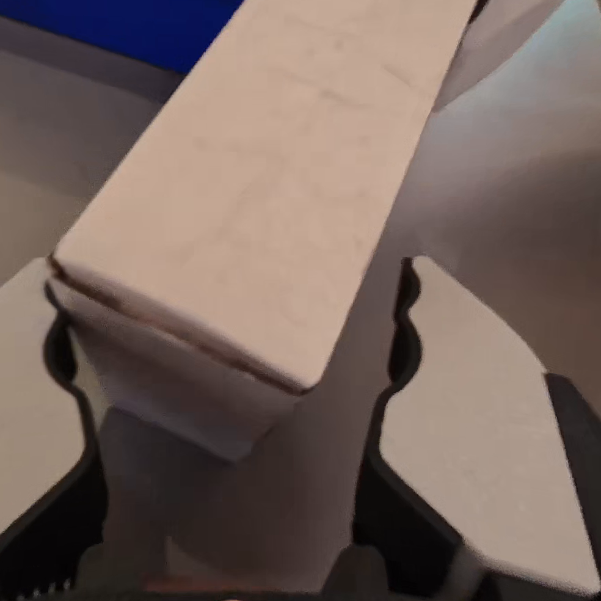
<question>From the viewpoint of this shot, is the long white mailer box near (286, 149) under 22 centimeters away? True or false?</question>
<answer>true</answer>
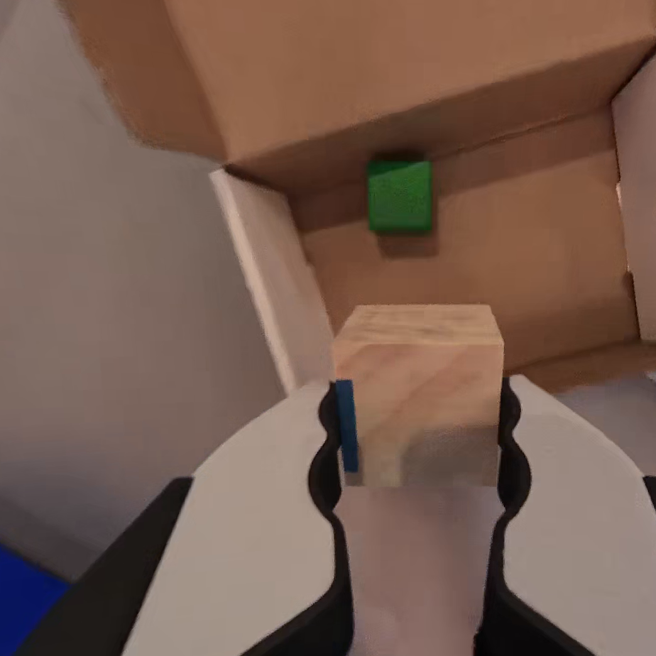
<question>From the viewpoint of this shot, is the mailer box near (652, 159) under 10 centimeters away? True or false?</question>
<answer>false</answer>
